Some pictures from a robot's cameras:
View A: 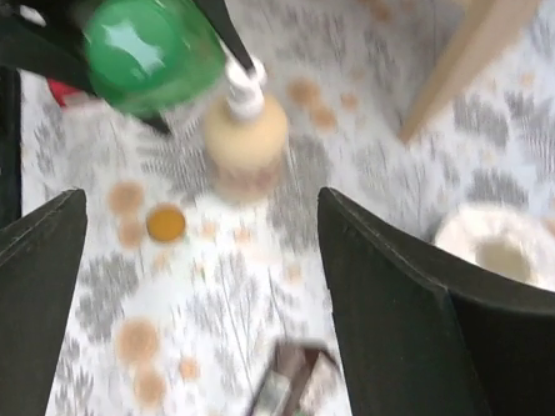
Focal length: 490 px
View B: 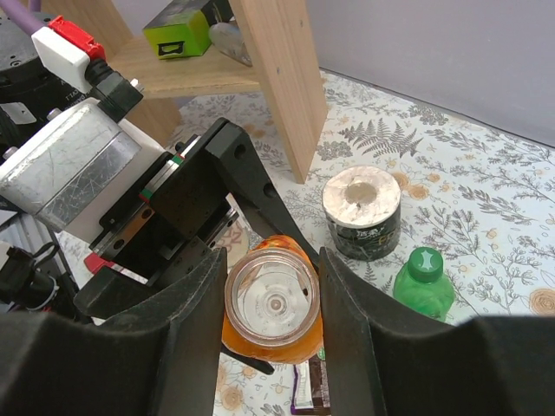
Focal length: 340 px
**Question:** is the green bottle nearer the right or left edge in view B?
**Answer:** right

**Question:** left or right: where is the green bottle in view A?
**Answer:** left

